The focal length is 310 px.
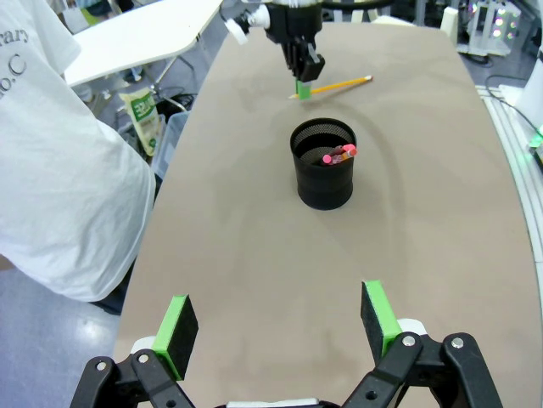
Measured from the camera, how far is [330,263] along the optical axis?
0.392m

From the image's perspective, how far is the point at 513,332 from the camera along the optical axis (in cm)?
29.2

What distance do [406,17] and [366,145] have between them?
2.223 m

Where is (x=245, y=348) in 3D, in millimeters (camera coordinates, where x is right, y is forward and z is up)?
(-35, 355, -171)

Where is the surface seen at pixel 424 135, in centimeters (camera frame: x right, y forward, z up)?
(25.7, 47.2, 12.9)

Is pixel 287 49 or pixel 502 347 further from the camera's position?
pixel 287 49

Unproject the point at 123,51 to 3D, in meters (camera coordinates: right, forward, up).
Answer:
(-0.517, 0.869, 0.547)

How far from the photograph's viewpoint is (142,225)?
599mm

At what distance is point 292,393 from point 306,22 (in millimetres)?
510

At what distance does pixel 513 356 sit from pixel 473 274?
0.130m

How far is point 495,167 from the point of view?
0.416 meters

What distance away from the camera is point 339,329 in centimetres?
34.8

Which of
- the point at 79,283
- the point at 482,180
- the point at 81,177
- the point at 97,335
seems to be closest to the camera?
the point at 482,180

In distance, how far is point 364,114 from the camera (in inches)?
20.31

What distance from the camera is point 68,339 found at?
1.395m

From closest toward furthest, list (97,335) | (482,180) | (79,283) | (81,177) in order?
(482,180)
(81,177)
(79,283)
(97,335)

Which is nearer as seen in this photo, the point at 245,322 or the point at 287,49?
the point at 245,322

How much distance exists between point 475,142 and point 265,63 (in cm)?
47.4

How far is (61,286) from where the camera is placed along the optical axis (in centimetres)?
49.1

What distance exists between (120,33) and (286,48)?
3.078ft

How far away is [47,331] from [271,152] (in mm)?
1890

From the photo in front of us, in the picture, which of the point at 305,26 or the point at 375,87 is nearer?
the point at 305,26

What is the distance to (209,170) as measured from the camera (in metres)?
0.508
